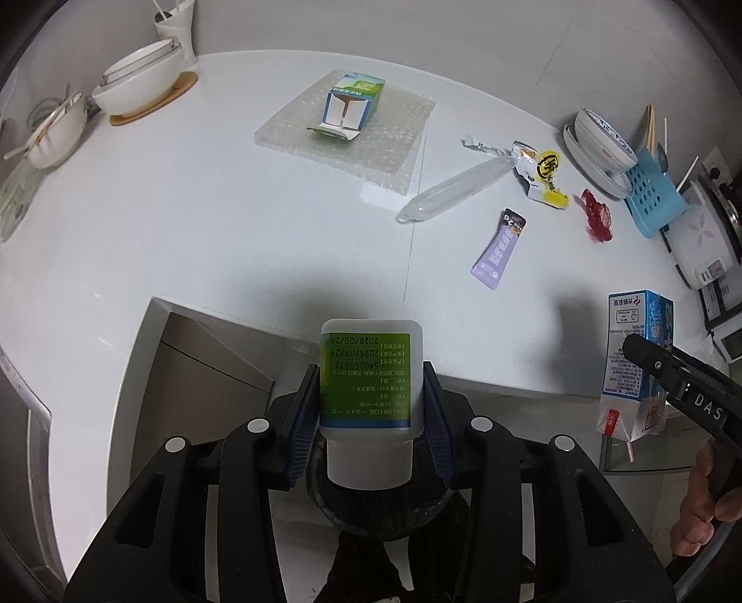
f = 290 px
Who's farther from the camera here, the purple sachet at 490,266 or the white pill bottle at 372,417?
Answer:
purple sachet
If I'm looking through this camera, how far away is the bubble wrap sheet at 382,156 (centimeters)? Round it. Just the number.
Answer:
28
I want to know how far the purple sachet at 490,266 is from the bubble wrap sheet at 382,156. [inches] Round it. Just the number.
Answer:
6
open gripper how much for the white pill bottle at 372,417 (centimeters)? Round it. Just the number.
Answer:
4
